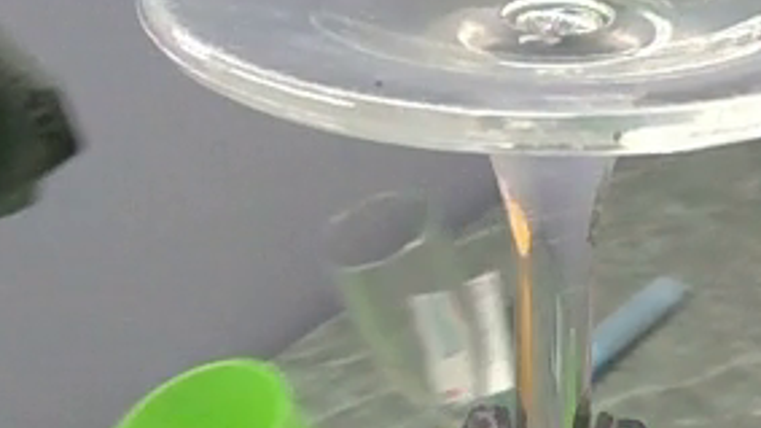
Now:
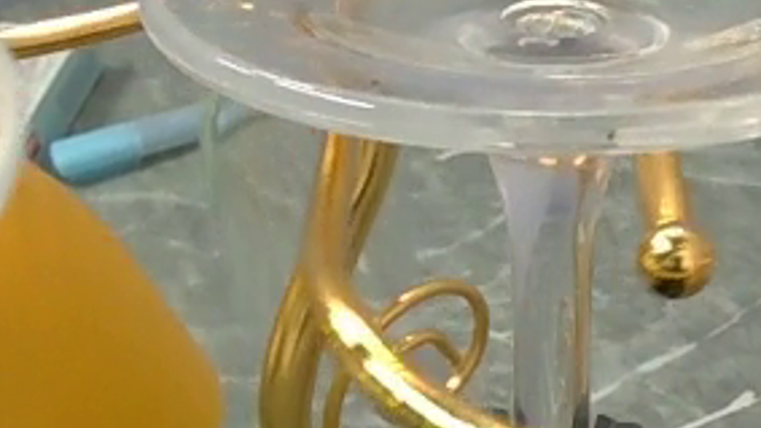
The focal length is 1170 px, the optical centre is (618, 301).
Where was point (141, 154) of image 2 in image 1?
[605, 361]
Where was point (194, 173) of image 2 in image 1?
[655, 361]
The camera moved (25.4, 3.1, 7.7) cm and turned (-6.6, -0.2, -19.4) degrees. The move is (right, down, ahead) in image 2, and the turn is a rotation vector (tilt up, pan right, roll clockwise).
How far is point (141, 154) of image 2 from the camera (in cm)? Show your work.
In image 1: (605, 361)
Lens distortion: small
Corrected for the turn = (605, 361) rotated by (6.6, 0.2, 19.4) degrees = (612, 222)
Shift in x = 612 - 141 = 471 px
Pixels from centre = 612 - 618 = -6 px
Depth = (focal length * move right - pixels from centre * move ahead) / shift = (1170 * 25.4 - (-6) * 7.7) / 471 = (29718 - (-46.2)) / 471 = 29764.2 / 471 = 63.2 cm
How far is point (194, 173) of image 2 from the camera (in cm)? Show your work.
In image 1: (655, 361)
Lens distortion: small
Corrected for the turn = (655, 361) rotated by (6.6, 0.2, 19.4) degrees = (660, 238)
Shift in x = 660 - 194 = 466 px
Pixels from centre = 660 - 618 = 42 px
Depth = (focal length * move right - pixels from centre * move ahead) / shift = (1170 * 25.4 - 42 * 7.7) / 466 = (29718 - 323.4) / 466 = 29394.6 / 466 = 63.1 cm
